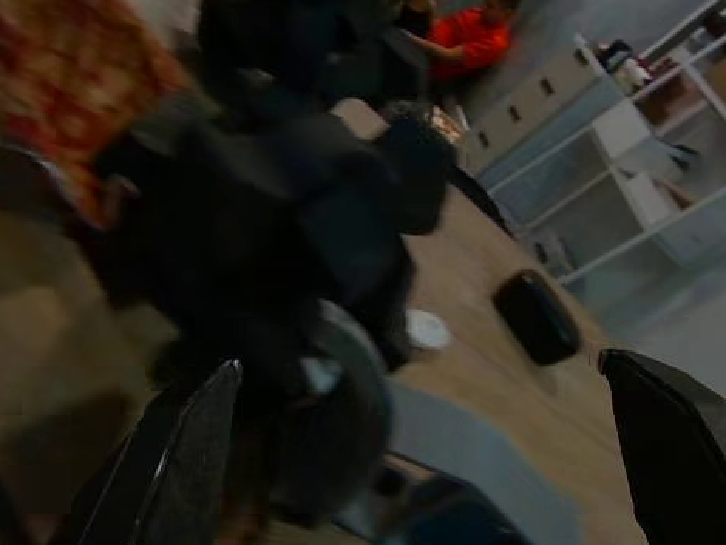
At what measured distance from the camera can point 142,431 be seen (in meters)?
0.08

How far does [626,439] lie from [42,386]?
0.12m

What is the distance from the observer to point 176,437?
0.08 m

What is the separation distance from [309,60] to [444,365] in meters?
0.16

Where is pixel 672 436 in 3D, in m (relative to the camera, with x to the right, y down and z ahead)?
(0.042, 0.022, 0.084)

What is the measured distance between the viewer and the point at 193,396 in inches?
3.53

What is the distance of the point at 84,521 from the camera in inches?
2.76

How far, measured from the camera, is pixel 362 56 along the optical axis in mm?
261

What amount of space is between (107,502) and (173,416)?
0.01 m

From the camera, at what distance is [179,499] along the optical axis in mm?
78

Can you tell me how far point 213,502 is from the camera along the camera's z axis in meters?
0.09

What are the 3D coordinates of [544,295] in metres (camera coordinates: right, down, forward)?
(0.122, 0.016, 0.422)

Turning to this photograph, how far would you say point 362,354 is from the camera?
137mm

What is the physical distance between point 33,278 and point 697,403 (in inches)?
5.71

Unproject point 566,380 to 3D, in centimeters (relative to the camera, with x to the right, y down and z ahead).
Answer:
(13.8, 7.4, 42.7)

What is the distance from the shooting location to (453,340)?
0.35 meters

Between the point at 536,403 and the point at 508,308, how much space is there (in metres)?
0.07
